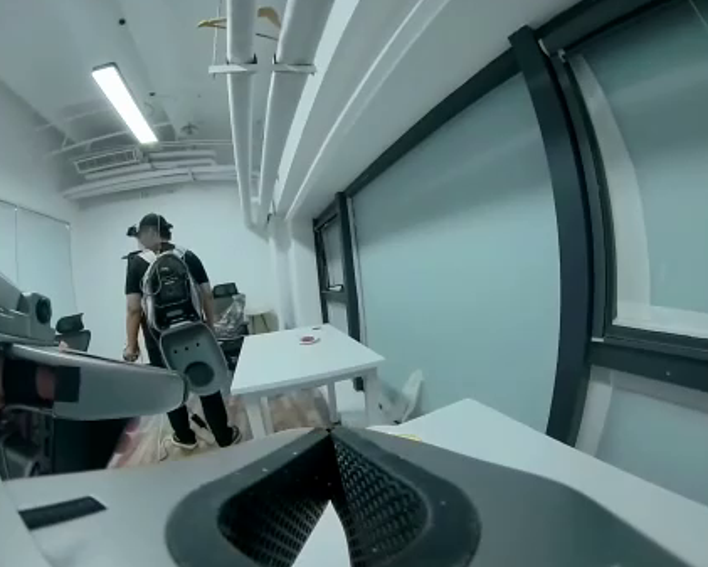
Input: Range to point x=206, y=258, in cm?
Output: 326.3
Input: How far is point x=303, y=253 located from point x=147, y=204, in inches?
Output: 100.6
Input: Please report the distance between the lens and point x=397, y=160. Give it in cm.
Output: 137.8
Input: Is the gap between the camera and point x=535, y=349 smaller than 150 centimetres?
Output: Yep.
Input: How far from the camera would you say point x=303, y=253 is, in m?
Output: 2.886
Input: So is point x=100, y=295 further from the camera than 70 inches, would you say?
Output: Yep.
